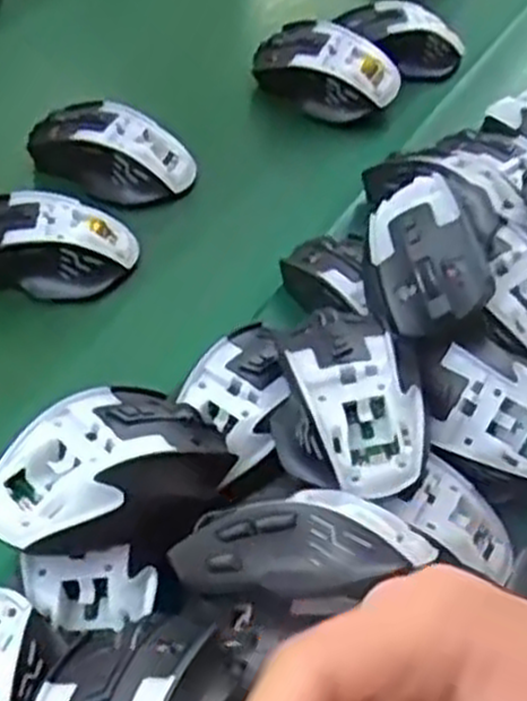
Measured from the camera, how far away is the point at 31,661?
34.3 centimetres

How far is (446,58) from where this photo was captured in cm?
77.1

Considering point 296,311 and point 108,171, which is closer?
point 296,311

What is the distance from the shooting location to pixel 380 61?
716mm

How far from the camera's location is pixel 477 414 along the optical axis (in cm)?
43.9

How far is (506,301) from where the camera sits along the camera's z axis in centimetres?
47.2

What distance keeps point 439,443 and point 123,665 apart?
7.73 inches

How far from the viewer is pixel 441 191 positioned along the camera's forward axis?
478 millimetres

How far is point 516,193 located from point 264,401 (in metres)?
0.234

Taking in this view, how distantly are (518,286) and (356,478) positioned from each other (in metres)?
0.153

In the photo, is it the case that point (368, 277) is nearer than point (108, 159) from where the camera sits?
Yes

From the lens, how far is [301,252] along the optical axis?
0.567 meters

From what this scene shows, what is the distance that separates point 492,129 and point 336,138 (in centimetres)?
12.4

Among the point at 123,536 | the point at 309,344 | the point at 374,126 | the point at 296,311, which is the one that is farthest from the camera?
the point at 374,126

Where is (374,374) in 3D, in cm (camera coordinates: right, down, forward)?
(5.2, 1.2, 41.6)

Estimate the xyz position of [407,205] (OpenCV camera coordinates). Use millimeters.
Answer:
(78, -77, 481)

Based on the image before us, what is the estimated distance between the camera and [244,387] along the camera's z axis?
1.514 ft

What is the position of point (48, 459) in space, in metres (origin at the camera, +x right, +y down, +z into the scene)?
(-0.092, 0.047, 0.382)

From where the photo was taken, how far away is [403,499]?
1.344 ft

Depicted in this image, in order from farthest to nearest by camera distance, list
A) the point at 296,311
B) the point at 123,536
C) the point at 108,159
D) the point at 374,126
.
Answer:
the point at 374,126 > the point at 108,159 > the point at 296,311 > the point at 123,536

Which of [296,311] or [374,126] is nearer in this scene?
[296,311]

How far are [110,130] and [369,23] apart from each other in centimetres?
27.7

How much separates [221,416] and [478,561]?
14.8 cm
